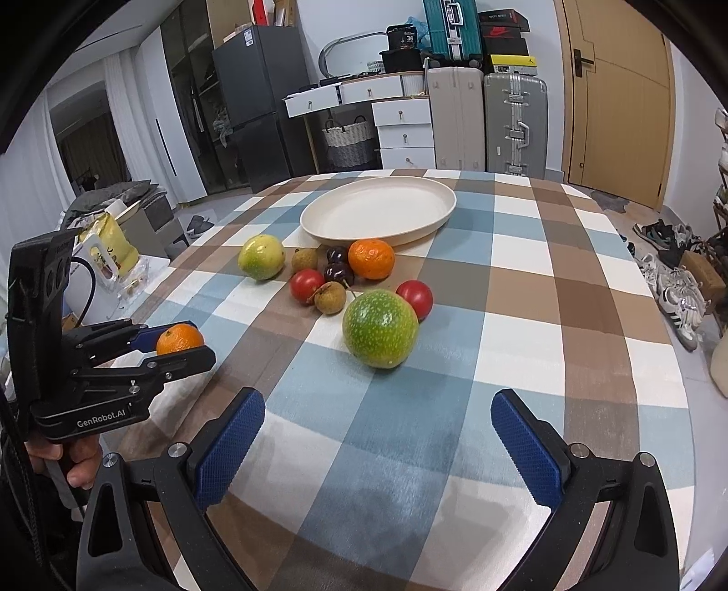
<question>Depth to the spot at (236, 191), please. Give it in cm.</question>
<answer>249.4 centimetres</answer>
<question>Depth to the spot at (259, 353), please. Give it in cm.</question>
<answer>23.1 centimetres</answer>
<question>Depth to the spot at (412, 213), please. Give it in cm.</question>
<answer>37.7 centimetres</answer>
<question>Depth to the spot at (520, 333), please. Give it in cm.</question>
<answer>21.2 centimetres</answer>
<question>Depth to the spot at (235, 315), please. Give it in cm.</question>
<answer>27.3 centimetres</answer>
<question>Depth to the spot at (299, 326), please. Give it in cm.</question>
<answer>25.0 centimetres</answer>
